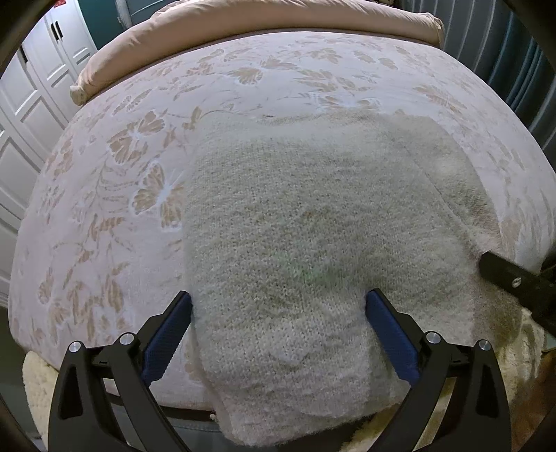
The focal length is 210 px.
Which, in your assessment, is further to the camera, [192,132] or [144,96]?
[144,96]

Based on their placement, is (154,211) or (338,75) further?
(338,75)

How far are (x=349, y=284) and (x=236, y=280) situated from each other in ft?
0.180

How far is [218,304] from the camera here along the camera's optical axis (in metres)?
0.098

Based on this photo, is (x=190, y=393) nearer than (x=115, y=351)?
No

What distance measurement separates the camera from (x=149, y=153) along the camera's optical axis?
24.7cm

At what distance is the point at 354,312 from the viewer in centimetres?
9.5

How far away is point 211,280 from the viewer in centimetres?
10.3

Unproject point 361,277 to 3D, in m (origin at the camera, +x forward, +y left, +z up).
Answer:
(0.101, -0.041, -0.023)

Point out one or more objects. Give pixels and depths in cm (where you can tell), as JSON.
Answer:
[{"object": "fuzzy cream knit sweater", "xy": [312, 216]}, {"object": "pink rolled duvet", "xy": [278, 24]}, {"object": "floral bedspread", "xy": [104, 194], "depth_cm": 22.6}]

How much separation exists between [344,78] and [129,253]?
41.4cm

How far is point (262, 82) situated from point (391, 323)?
37.2cm

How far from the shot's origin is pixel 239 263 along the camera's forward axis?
103mm

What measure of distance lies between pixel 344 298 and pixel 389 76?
44.3cm

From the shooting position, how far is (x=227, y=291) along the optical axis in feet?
0.325

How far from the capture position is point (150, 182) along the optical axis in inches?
8.73

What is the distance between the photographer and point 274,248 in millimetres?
104

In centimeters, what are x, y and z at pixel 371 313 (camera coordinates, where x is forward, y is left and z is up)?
(9.3, -4.5, -3.9)
